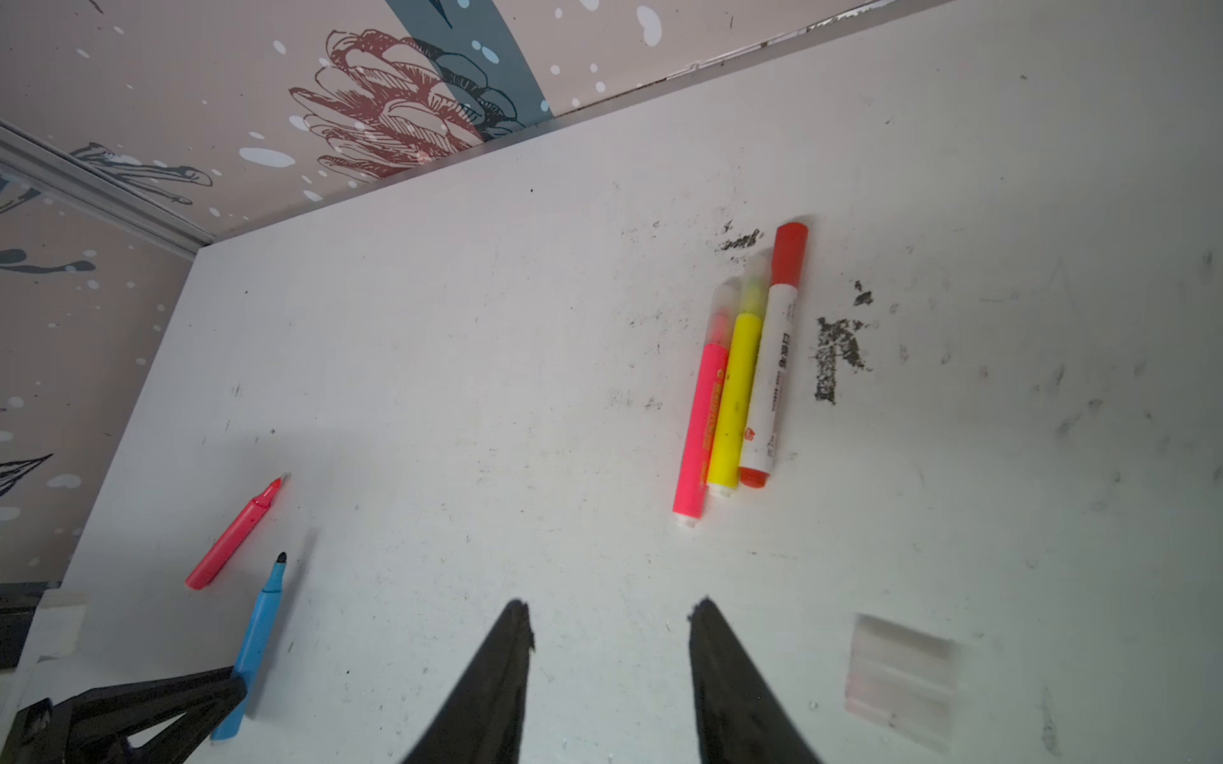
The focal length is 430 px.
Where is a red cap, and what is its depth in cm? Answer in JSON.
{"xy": [792, 234], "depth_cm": 25.0}
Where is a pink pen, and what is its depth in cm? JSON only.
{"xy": [690, 491], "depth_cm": 23.1}
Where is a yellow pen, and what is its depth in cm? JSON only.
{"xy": [745, 343], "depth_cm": 24.4}
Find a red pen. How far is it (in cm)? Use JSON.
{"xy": [257, 507], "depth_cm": 38.1}
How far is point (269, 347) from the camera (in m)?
0.47
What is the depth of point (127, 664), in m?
0.40
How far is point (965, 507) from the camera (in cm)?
19.4
